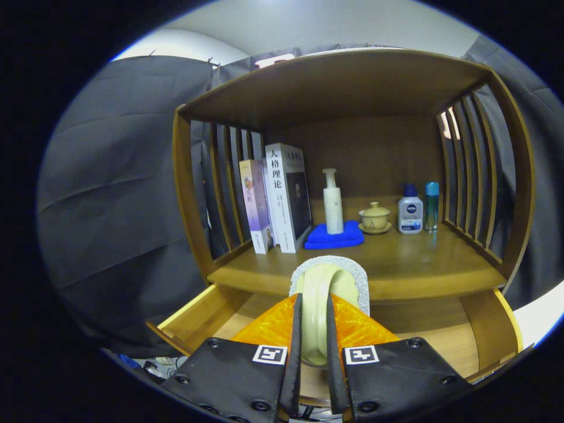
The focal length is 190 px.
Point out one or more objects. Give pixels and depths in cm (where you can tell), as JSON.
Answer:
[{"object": "open drawer", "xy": [201, 314], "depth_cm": 29.1}, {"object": "grey-backed scrubbing brush", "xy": [328, 285]}]

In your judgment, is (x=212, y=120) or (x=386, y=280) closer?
(x=386, y=280)

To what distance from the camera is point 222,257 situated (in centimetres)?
39.7

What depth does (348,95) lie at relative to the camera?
1.029ft

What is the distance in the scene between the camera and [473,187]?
233 millimetres

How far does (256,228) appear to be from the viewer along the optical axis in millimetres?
422

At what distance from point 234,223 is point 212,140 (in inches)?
8.93

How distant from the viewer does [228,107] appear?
0.334m

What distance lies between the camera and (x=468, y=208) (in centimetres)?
25.6

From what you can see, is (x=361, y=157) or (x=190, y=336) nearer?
(x=190, y=336)

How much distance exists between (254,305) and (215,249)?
0.590 meters

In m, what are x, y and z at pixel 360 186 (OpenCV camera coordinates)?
(0.216, -0.082, 0.502)

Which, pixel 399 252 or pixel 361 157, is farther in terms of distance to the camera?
pixel 361 157

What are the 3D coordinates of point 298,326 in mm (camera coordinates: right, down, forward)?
(6, 73, 89)

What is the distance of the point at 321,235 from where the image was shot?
16.58 inches

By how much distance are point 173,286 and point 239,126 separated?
2.730 ft

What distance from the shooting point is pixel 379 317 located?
266 millimetres

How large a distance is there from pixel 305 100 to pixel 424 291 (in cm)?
45.2
